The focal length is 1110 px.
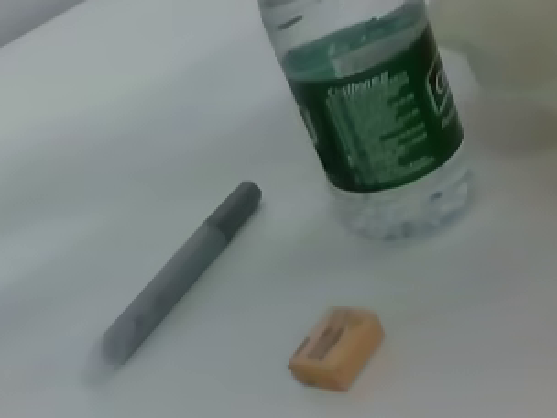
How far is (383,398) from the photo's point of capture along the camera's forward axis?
393 mm

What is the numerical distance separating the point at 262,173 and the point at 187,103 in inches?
4.75

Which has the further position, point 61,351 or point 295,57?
point 61,351

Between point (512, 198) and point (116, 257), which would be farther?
point (116, 257)

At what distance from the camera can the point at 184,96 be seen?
66.8 cm

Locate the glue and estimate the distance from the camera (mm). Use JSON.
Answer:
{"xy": [184, 272], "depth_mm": 489}

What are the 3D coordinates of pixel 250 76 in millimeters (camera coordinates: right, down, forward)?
(-17, -79, 658)

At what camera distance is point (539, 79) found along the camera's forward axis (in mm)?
499

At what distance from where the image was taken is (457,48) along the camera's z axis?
1.555 feet

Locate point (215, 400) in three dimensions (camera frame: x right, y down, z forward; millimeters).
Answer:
(-24, 73, 423)

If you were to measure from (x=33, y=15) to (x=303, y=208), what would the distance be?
0.463m

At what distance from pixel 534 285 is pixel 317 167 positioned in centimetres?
15.2

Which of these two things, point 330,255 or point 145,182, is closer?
point 330,255

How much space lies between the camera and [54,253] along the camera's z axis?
0.562 meters

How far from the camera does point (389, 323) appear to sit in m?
0.427

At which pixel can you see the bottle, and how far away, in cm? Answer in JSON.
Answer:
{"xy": [363, 76], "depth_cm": 42.2}

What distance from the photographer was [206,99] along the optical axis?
653 millimetres

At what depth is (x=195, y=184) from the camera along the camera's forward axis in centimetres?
57.2
